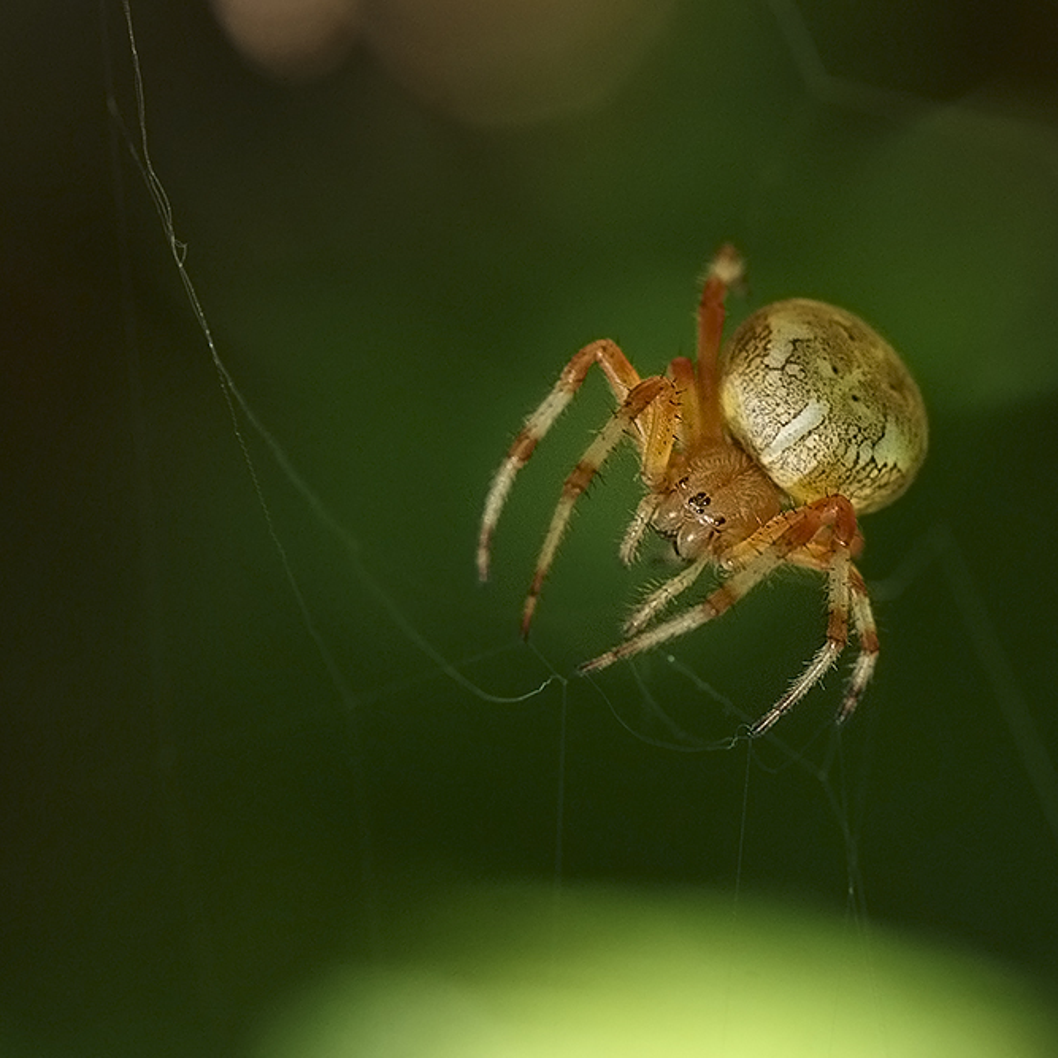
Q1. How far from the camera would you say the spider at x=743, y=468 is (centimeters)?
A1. 8.6 cm

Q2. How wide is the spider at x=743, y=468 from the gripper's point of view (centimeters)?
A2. 2.2 cm

